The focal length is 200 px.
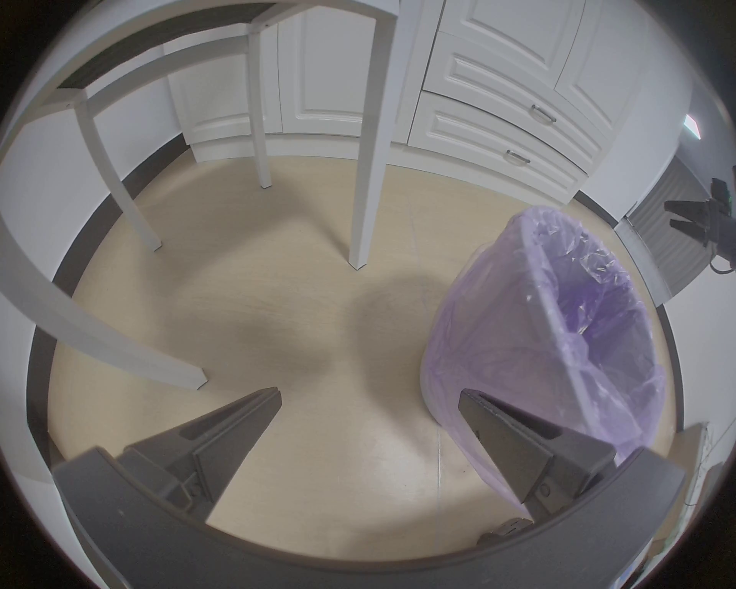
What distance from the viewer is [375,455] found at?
0.22 meters

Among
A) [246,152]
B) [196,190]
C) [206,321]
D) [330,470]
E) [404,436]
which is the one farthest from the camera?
[246,152]

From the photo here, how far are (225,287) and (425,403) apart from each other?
38.7cm

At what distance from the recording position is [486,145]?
1.643 ft

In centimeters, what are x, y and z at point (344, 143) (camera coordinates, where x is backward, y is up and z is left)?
(-54.9, 49.8, 7.3)

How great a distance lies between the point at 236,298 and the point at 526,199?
1.06 metres

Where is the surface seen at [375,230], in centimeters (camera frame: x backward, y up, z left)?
(-43.2, 14.6, -2.0)

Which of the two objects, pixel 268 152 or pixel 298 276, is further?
pixel 268 152

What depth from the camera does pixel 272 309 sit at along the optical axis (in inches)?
12.11

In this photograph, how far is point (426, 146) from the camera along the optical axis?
0.54 metres

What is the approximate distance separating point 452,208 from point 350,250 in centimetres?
38.3

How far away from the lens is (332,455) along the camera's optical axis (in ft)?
0.71

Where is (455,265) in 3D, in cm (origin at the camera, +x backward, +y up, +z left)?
(-41.3, 6.7, -19.6)

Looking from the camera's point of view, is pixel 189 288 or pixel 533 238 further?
pixel 189 288

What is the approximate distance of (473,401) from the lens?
0.254 feet

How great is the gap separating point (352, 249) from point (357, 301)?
0.297 feet

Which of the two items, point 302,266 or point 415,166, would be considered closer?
point 302,266

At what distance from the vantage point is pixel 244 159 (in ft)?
1.82

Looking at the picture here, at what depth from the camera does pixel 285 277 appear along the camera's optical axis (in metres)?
0.34

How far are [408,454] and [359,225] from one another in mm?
337

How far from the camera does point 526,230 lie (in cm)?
10.5

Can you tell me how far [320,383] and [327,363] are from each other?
3.1cm

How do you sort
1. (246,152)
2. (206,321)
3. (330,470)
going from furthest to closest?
1. (246,152)
2. (206,321)
3. (330,470)
